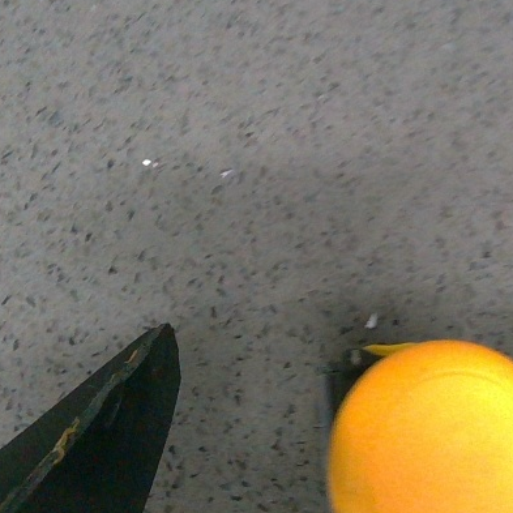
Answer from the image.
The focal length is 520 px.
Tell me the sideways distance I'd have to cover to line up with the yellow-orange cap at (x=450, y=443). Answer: Right by 0.7cm
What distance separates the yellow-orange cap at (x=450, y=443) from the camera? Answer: About 7.6cm
